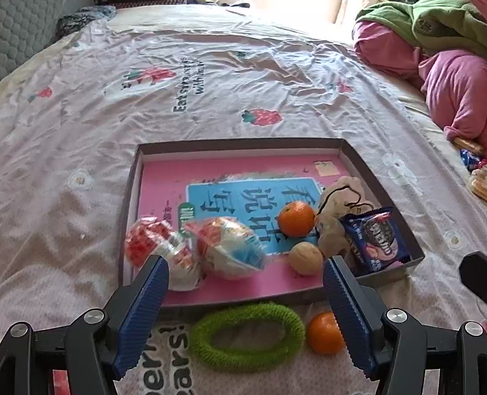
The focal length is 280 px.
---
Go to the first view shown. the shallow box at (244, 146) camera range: 38.6 centimeters.
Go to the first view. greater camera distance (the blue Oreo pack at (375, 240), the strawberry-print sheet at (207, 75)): The strawberry-print sheet.
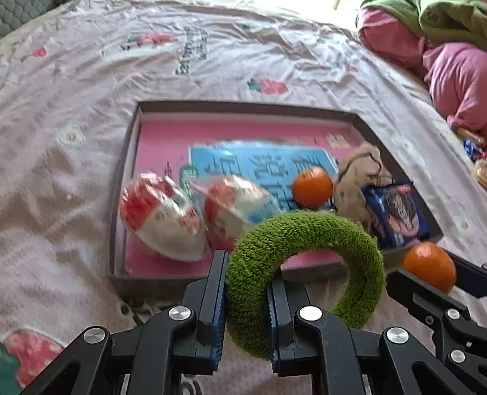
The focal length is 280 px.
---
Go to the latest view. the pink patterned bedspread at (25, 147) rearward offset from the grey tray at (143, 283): 7.5 centimeters.
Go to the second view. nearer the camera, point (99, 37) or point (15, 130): Point (15, 130).
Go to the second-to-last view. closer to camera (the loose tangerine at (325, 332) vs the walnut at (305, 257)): The loose tangerine.
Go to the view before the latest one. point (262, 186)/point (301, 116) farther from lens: Point (301, 116).
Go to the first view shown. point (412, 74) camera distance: 76.5 centimeters.
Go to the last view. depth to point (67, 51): 40.9 centimeters.
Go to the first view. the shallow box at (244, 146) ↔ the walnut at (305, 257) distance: 19.5 centimeters.
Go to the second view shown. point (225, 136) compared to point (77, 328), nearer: Point (77, 328).
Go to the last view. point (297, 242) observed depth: 10.6 centimeters.
